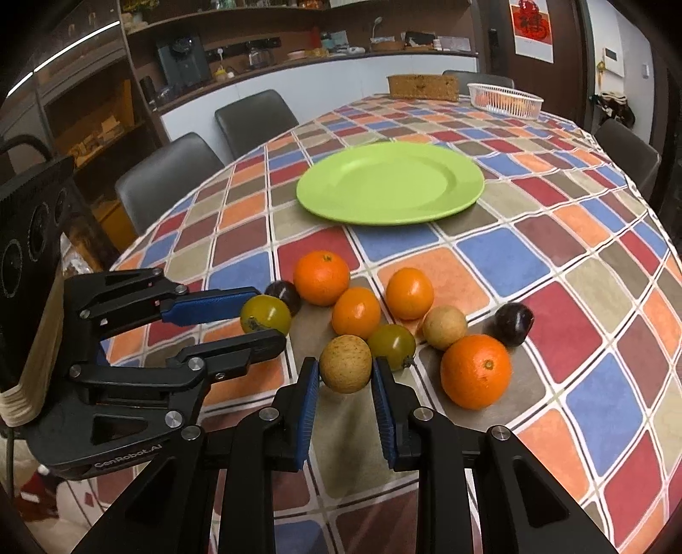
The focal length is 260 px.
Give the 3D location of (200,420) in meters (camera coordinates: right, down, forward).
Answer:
(-0.100, 0.088, 0.147)

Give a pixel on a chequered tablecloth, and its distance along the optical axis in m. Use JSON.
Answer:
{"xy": [553, 264], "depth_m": 0.178}

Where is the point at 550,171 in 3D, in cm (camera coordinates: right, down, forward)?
(32.6, -19.4, 28.8)

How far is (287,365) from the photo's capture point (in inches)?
6.63

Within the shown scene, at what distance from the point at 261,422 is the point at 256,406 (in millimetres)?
92

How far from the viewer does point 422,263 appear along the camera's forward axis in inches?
8.06

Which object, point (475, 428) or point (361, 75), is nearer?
point (475, 428)

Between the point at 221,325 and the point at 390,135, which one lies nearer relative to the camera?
the point at 221,325

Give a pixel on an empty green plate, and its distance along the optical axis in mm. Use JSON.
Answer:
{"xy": [390, 183], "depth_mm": 291}

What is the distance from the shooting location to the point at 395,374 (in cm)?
15.1

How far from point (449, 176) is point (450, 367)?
248 mm

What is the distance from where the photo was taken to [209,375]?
97 millimetres

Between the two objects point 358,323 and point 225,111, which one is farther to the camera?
point 225,111

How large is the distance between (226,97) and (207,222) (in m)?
0.948

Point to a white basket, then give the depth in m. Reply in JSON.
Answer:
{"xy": [505, 98], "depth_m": 0.510}

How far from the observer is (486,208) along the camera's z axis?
24.1 centimetres

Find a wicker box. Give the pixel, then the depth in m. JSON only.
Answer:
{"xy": [422, 87], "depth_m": 0.686}

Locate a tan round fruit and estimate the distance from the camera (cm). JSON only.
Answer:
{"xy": [345, 363], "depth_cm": 10.9}

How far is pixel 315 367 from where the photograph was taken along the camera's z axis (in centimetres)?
11.0

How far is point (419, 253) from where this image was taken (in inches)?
8.35

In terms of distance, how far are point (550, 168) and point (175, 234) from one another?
611mm

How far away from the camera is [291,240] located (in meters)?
0.259
